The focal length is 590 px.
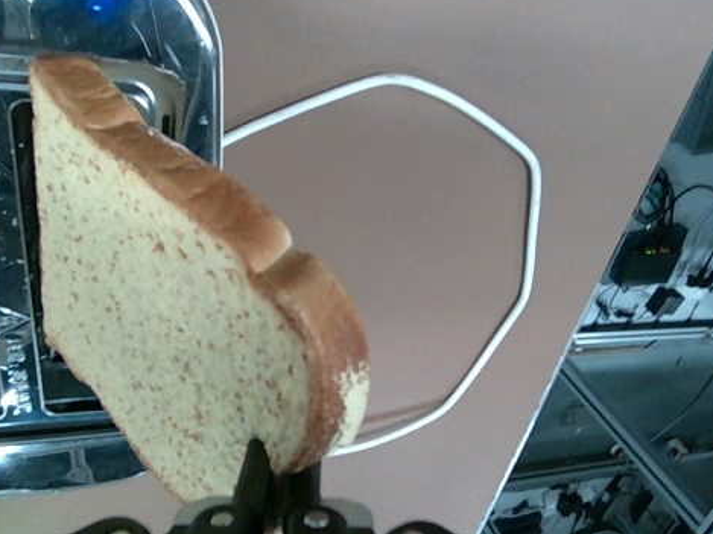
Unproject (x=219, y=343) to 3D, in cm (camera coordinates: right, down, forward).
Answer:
(-3.3, 1.8, 13.9)

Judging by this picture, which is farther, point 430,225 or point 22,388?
point 430,225

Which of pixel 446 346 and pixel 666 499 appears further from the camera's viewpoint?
pixel 666 499

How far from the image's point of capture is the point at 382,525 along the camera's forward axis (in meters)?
0.695

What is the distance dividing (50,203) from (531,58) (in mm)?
368

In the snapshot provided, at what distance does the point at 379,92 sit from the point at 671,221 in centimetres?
134.9

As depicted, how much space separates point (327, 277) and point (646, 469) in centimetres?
140.2

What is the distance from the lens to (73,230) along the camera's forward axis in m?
0.168

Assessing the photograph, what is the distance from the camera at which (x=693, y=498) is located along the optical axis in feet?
3.969

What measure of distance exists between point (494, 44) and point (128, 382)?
35.3cm

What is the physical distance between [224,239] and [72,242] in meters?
0.072

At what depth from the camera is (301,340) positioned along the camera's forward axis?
12.1 cm

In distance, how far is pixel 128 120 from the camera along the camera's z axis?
0.154 metres

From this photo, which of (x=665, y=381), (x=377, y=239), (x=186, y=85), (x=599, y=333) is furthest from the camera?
(x=665, y=381)

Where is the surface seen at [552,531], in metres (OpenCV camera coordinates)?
(0.718, 0.973, 2.197)

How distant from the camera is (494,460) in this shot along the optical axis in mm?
692

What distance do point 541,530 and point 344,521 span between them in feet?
7.655

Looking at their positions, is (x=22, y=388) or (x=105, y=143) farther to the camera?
(x=22, y=388)

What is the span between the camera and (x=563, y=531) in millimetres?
2225

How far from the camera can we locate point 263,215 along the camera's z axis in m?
0.134

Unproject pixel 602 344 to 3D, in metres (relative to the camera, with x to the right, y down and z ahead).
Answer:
(0.712, 0.225, 1.740)

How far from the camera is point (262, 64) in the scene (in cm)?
37.6

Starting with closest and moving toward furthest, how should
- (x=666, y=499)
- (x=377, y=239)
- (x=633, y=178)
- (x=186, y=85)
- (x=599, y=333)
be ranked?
(x=186, y=85), (x=377, y=239), (x=633, y=178), (x=666, y=499), (x=599, y=333)
